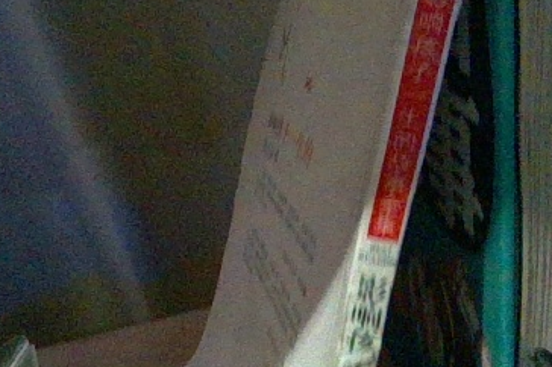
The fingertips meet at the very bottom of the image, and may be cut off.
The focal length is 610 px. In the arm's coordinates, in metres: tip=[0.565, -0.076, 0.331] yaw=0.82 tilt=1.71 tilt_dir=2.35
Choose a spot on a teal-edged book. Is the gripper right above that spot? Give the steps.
Teal-edged book: at (498, 246)
Where the gripper would land: below the picture
Offset right in the picture ~ 0.051 m
Offset up in the picture ~ 0.034 m
Picture right, in the arm's axes = (cos(yaw), sin(yaw)) = (cos(0.82), sin(0.82)) = (0.682, 0.731)
Picture up, in the arm's axes = (-sin(yaw), cos(yaw)) = (-0.731, 0.682)
Move = offset right * picture right + offset up * picture up = 0.051 * (0.682, 0.731) + 0.034 * (-0.731, 0.682) = (0.010, 0.060) m
Goal = tip + move = (0.565, -0.076) + (0.010, 0.060) = (0.575, -0.016) m
Distance to move = sqrt(0.010**2 + 0.060**2) = 0.061 m
Lined up (within 0.02 m)? 0.061 >= 0.02, so no
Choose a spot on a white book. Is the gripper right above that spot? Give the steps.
White book: at (308, 320)
Where the gripper would land: below the picture
Offset right in the picture ~ 0.008 m
Offset up in the picture ~ 0.043 m
Picture right, in the arm's axes = (cos(yaw), sin(yaw)) = (cos(0.82), sin(0.82)) = (0.682, 0.731)
Picture up, in the arm's axes = (-sin(yaw), cos(yaw)) = (-0.731, 0.682)
Move = offset right * picture right + offset up * picture up = 0.008 * (0.682, 0.731) + 0.043 * (-0.731, 0.682) = (-0.026, 0.035) m
Goal = tip + move = (0.565, -0.076) + (-0.026, 0.035) = (0.539, -0.041) m
Distance to move = sqrt((-0.026)**2 + 0.035**2) = 0.044 m
Lined up (within 0.02 m)? 0.044 >= 0.02, so no
